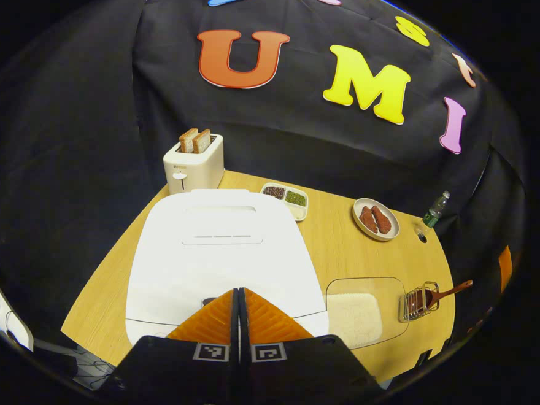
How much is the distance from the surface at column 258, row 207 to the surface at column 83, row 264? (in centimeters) 83.5 centimeters
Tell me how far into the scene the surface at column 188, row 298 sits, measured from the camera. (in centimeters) 16.1 centimeters
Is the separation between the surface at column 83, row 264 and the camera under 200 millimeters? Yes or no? no
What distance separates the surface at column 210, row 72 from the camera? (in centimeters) 49.6 centimeters
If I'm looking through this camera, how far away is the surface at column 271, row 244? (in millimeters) 237 millimeters
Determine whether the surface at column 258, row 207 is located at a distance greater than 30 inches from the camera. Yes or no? no
